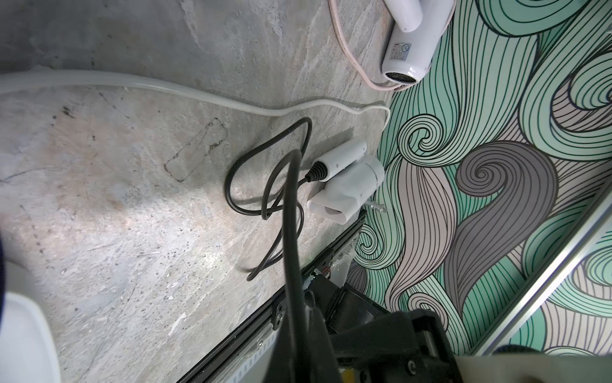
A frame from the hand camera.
Question: Is the closest approach of the TCP's axis to the folded white blow dryer at (348, 179) within 3.6 centimetres?
Answer: no

Question: If we only count the gripper's forward direction, how far is the folded white blow dryer at (348, 179) from the fingertips (cm)? Just the number.
Answer: 24.6

